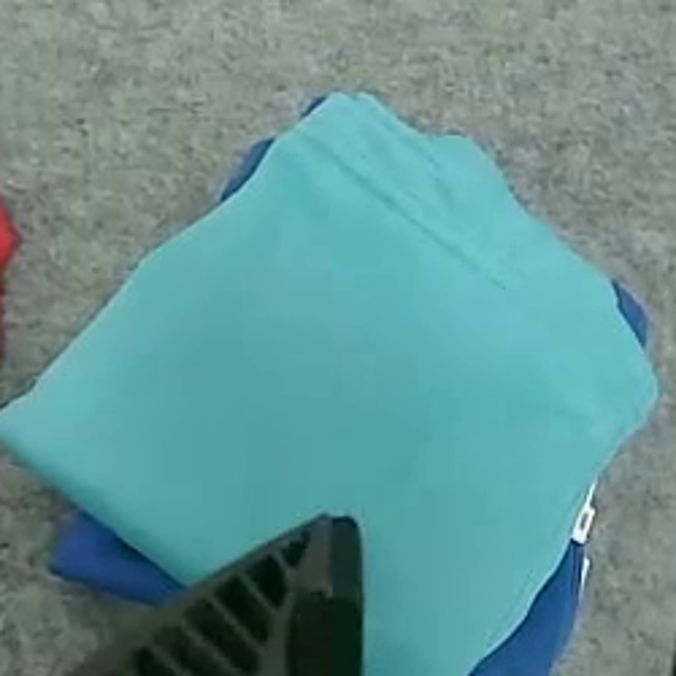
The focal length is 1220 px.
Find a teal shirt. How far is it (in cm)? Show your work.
Location: (339, 385)
Opposite edges: (170, 240), (558, 548)
Size in pixels = sqrt((558 - 170)^2 + (548 - 240)^2) = 495 px
Real size: about 13.9 cm
Depth = focal length * real size / size in pixels = 1220 * 13.9 / 495 = 34.3 cm
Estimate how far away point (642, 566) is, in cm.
42.9
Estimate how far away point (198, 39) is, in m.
0.45
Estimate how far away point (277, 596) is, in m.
0.12
